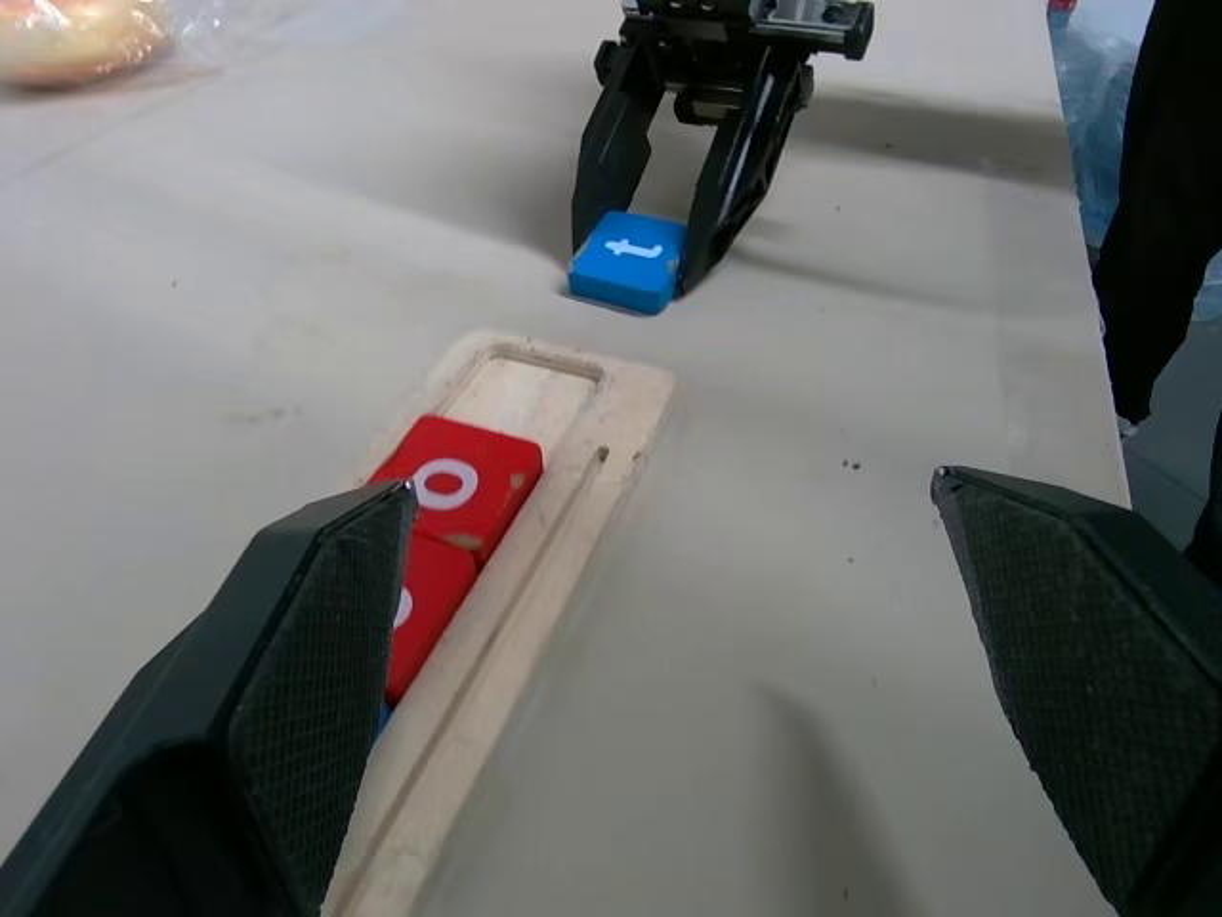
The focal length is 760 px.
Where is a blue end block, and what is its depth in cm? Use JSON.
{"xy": [625, 266], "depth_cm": 22.4}
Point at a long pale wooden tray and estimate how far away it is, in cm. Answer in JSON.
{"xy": [592, 409], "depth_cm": 19.0}
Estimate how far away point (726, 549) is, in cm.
16.5
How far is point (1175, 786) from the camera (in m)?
0.061
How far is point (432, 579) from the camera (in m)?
0.145
